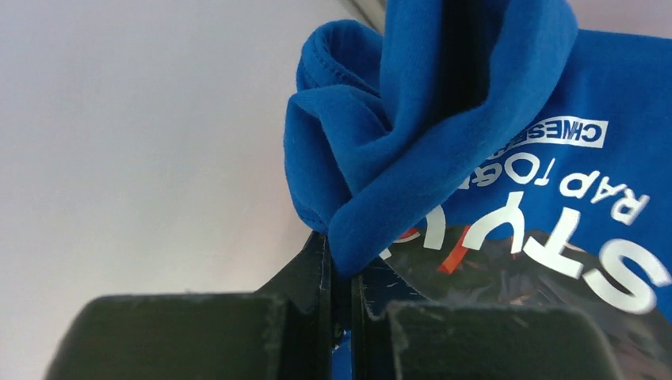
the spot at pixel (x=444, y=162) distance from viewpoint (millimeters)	91
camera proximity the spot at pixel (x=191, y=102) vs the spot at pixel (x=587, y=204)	spot at pixel (x=587, y=204)
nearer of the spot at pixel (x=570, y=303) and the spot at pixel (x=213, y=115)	spot at pixel (x=570, y=303)
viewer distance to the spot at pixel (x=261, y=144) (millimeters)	309
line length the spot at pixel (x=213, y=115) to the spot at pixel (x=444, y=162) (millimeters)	241
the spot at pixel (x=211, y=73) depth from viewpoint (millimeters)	274
